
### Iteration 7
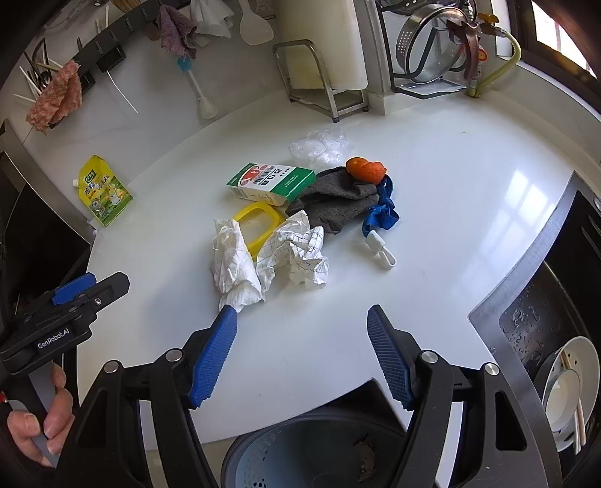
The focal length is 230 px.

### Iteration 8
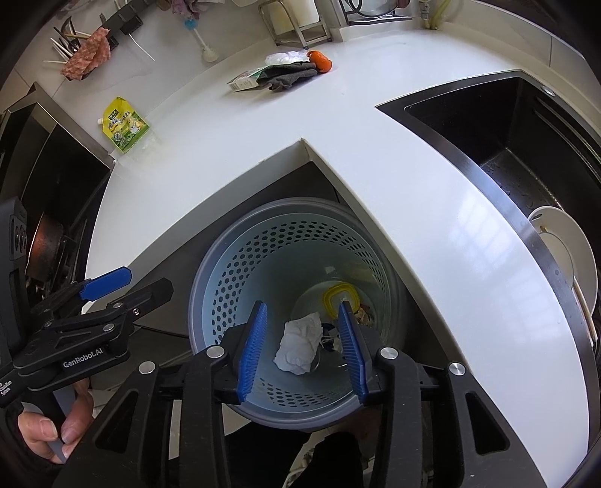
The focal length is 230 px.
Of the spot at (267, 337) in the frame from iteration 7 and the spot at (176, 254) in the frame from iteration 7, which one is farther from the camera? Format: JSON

{"result": "spot at (176, 254) in the frame from iteration 7"}

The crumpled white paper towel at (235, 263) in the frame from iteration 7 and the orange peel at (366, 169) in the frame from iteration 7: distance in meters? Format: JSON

{"result_m": 0.159}

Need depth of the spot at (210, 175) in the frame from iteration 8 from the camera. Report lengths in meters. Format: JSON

{"result_m": 0.258}

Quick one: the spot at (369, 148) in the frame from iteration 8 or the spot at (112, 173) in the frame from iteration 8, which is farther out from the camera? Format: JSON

{"result": "spot at (112, 173) in the frame from iteration 8"}

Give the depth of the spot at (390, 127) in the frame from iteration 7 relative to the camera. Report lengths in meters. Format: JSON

{"result_m": 0.323}

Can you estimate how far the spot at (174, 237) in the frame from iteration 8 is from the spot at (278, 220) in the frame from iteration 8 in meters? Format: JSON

{"result_m": 0.140}

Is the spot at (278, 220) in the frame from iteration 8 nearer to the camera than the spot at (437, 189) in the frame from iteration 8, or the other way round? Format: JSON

{"result": "spot at (437, 189) in the frame from iteration 8"}

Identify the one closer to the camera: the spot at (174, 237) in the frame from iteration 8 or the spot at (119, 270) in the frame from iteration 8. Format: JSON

{"result": "spot at (119, 270) in the frame from iteration 8"}

